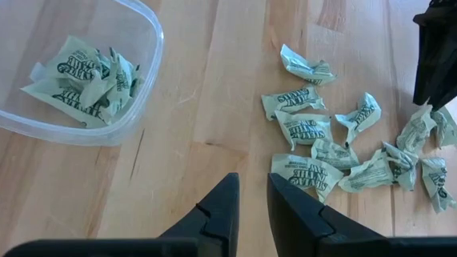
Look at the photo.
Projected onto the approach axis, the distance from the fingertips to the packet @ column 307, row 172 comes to 7.6 centimeters.
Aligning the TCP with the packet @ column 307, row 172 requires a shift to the right.
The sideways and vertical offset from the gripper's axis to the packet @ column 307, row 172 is 4.3 centimeters right and 3.1 centimeters down.
